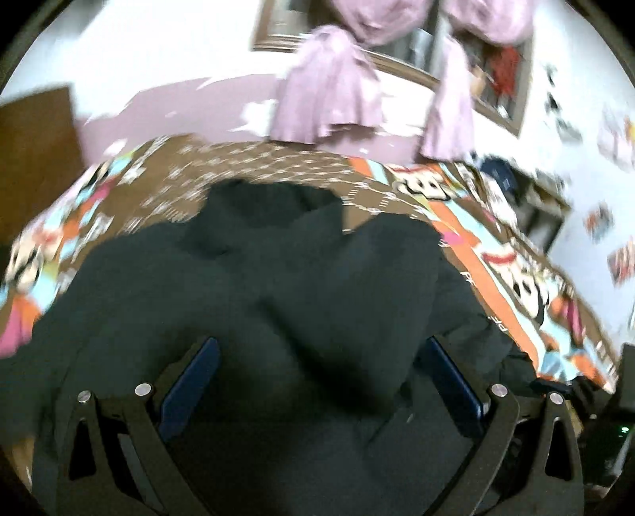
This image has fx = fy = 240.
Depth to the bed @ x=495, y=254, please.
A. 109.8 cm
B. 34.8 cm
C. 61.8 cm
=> C.
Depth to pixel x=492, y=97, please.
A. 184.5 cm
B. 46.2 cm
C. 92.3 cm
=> C.
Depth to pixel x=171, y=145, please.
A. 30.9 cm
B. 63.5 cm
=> B.
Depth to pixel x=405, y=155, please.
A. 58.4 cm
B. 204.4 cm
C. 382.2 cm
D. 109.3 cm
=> D.
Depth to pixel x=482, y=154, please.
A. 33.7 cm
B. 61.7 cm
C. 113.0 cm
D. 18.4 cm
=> C.
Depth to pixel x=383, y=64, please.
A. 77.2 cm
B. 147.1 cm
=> A.
